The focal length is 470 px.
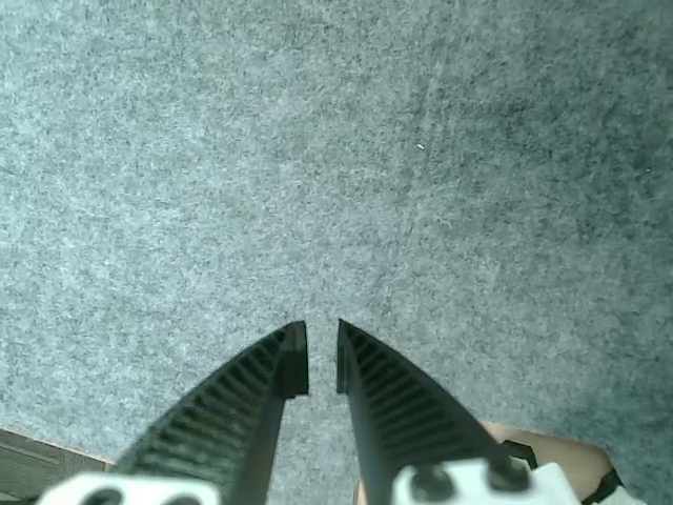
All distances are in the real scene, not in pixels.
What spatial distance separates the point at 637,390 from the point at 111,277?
27.8 cm

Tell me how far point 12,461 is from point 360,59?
4.369ft

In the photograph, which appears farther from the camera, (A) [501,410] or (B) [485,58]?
(A) [501,410]

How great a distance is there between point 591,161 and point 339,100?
120 millimetres

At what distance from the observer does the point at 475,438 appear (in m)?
0.09

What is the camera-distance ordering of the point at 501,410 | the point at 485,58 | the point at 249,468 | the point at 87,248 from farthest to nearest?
the point at 87,248
the point at 501,410
the point at 485,58
the point at 249,468

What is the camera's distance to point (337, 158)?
23.4 cm

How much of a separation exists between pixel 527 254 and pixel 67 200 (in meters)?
0.24

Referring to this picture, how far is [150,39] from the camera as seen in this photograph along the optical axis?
0.24m

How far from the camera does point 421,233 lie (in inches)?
9.21

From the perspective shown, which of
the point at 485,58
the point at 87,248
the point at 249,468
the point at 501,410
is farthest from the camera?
the point at 87,248

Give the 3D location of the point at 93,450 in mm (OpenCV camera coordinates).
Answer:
(-145, 118, 286)

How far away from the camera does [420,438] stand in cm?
8.9

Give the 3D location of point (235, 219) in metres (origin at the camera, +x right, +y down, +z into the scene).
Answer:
(-0.052, -0.018, 0.248)

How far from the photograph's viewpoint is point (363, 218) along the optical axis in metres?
0.24

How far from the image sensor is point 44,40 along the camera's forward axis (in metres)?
0.25

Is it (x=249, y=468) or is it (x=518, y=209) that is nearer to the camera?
(x=249, y=468)

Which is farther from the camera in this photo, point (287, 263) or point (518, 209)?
point (287, 263)

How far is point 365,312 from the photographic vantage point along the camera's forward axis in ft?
0.81

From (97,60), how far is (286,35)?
100mm

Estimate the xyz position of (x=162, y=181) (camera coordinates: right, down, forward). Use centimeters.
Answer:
(-9.1, -3.8, 25.1)

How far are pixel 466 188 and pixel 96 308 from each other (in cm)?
21.3

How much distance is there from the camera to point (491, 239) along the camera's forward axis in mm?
229
